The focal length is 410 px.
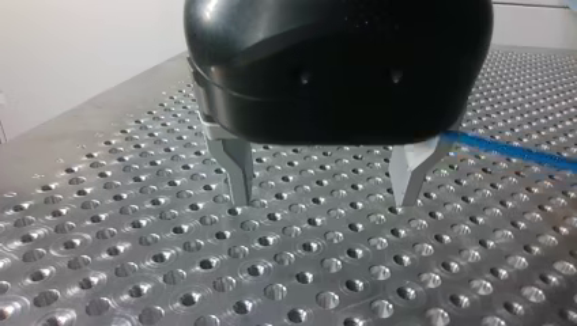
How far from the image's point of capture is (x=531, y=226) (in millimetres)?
207

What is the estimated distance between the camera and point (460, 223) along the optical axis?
0.207 metres

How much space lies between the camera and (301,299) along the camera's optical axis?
0.512ft

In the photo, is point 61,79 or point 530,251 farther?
point 61,79

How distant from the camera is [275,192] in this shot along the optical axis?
0.225 meters

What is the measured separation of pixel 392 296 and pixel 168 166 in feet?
0.495

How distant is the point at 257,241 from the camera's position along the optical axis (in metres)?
0.186

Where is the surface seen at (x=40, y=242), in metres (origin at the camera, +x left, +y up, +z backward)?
(0.108, -0.029, -0.178)

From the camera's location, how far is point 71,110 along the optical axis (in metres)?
0.318

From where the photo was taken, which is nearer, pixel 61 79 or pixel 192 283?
pixel 192 283

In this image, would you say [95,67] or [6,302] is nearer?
[6,302]

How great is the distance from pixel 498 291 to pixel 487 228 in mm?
45

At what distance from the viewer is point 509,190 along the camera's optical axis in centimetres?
23.8

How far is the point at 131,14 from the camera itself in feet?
3.460

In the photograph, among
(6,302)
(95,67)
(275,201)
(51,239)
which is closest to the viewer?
(6,302)

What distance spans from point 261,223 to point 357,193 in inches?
2.35

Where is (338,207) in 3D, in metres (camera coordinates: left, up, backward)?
(-0.023, -0.016, -0.214)

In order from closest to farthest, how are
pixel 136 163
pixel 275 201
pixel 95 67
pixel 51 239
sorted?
pixel 51 239
pixel 275 201
pixel 136 163
pixel 95 67

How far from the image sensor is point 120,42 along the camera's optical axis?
1.091 meters

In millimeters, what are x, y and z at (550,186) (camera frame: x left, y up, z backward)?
(-154, -7, -248)

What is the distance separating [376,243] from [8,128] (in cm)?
154.6

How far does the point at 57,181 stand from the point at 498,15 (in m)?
1.115
